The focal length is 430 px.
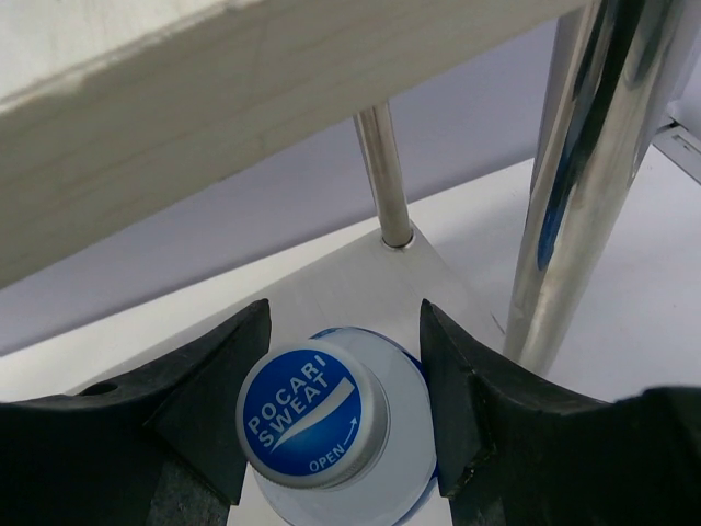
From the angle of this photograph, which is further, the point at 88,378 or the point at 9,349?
the point at 9,349

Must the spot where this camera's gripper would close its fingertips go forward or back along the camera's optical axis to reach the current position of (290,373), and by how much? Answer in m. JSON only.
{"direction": "back", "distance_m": 0.053}

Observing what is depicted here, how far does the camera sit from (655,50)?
2.78 inches

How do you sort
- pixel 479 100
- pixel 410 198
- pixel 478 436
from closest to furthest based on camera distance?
pixel 478 436 < pixel 479 100 < pixel 410 198

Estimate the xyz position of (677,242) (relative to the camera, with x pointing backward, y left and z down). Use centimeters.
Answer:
(-38.7, -29.0, -1.6)

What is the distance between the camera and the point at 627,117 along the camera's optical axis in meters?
0.082

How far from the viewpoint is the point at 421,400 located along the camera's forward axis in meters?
0.127

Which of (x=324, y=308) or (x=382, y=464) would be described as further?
(x=324, y=308)

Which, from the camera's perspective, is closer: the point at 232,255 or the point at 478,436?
the point at 478,436

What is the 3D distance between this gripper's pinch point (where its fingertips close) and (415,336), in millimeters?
179

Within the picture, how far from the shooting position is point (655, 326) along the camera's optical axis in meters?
0.349

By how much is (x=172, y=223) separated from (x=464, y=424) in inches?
15.27

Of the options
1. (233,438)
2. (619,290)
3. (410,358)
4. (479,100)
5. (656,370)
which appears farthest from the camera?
(479,100)

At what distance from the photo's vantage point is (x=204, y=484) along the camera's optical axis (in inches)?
3.46

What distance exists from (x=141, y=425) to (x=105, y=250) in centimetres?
40.7

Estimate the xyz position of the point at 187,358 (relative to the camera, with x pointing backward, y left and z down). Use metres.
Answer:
(-0.093, 0.037, 0.021)

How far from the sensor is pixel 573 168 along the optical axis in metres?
0.098

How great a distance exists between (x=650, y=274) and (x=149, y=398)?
423 millimetres

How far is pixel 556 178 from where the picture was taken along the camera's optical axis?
0.340 ft

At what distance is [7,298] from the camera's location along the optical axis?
1.367 ft

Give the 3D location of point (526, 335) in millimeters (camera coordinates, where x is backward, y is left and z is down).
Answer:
(-176, -68, 31)

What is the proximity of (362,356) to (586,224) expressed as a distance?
0.073m

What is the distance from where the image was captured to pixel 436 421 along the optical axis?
0.376ft

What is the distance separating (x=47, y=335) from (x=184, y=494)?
50.4cm

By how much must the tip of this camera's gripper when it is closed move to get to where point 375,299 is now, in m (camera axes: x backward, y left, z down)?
(-0.193, -0.018, 0.013)

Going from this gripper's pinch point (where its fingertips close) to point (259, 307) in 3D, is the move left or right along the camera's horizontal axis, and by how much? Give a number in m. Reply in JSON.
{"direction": "left", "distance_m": 0.026}
